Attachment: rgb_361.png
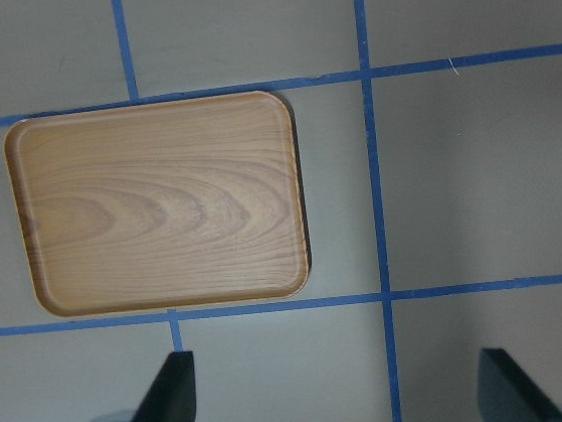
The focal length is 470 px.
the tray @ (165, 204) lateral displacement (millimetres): left: 159
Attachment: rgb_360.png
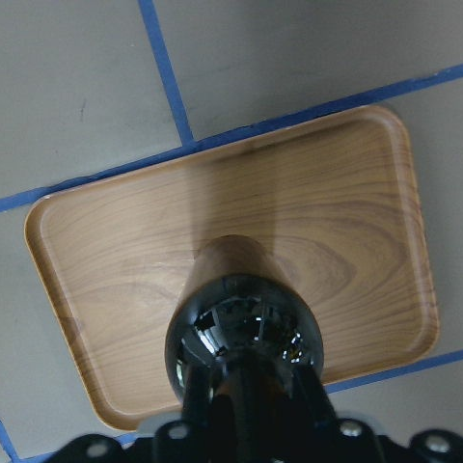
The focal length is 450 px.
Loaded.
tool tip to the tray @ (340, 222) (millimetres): 233
